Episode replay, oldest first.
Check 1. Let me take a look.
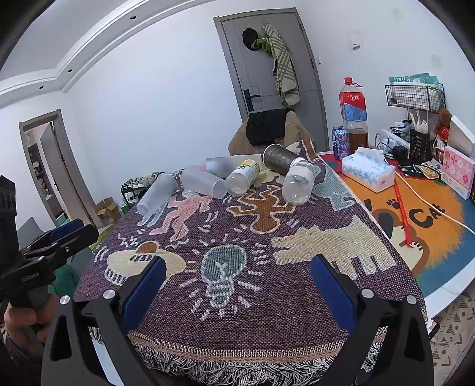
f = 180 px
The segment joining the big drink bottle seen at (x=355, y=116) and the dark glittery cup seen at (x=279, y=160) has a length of 33.5 centimetres.
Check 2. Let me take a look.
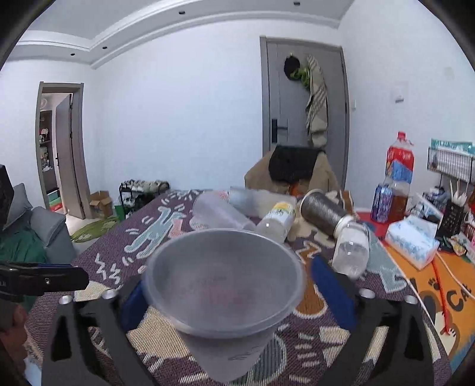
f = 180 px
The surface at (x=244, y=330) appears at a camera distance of 6.6 centimetres.
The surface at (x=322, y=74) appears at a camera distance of 128.6 centimetres.
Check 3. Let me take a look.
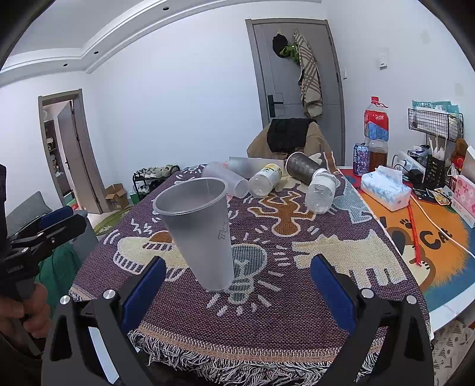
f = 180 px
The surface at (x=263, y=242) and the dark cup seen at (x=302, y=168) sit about 28.4 centimetres from each other.
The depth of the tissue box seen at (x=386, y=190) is 34.5 centimetres.
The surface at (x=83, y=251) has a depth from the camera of 111.8 centimetres.
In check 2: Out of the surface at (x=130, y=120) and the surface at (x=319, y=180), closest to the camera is the surface at (x=319, y=180).
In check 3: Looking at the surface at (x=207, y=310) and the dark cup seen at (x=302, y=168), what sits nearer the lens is the surface at (x=207, y=310).
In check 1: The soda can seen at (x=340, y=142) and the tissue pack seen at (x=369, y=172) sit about 21.9 centimetres from each other.
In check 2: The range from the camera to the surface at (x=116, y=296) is 6.4 centimetres.
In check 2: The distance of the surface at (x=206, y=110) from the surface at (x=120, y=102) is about 121.4 centimetres.
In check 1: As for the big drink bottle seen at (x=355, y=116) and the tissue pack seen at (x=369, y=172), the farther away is the big drink bottle.
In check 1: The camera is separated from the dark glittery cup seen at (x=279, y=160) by 50.7 centimetres.
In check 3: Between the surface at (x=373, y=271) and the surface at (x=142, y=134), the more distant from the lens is the surface at (x=142, y=134).
